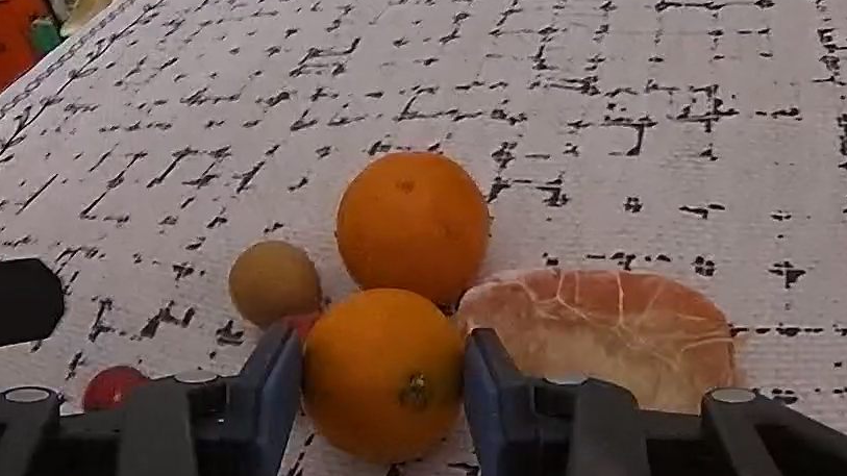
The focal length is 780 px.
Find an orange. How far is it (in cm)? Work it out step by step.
Location: (384, 355)
Edges: (379, 462), (386, 288)
Size in the image = √((386 - 379)² + (462 - 288)²) = 174 px
Actual size ≈ 3.2 cm
Distance = focal length × actual size / size in the image = 780 × 3.2 / 174 = 14.3 cm
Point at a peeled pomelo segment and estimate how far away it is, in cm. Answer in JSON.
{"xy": [639, 332], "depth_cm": 16.3}
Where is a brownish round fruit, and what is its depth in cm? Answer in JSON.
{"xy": [274, 280], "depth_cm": 20.5}
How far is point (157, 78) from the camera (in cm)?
37.6
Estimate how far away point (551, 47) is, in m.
0.296
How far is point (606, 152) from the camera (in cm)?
23.4
